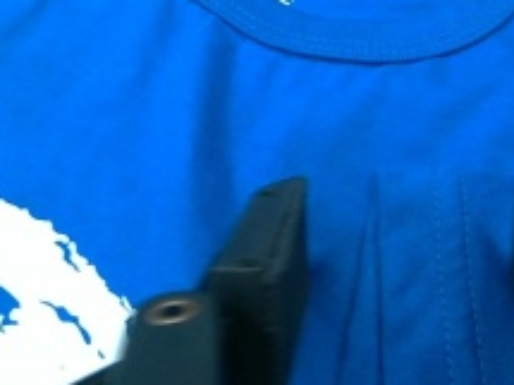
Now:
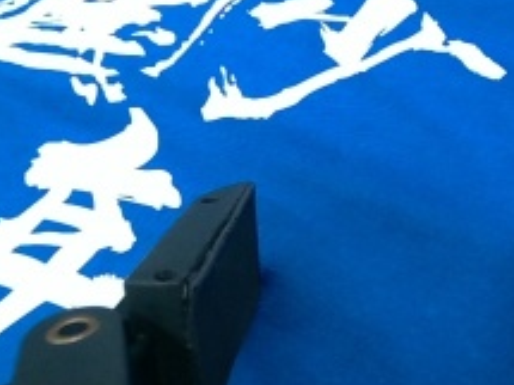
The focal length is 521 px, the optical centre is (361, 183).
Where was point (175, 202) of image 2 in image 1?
hidden
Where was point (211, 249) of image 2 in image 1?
on the gripper
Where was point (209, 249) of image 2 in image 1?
on the gripper
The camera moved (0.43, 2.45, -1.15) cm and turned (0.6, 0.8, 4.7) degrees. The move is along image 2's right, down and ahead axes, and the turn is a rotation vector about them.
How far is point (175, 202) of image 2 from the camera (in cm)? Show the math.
Match in image 1: hidden, so can't triangulate
Estimated depth ≈ 10.0 cm
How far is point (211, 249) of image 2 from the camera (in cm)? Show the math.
Match in image 1: it moves with the camera, so can't triangulate
Estimated depth ≈ 7.2 cm
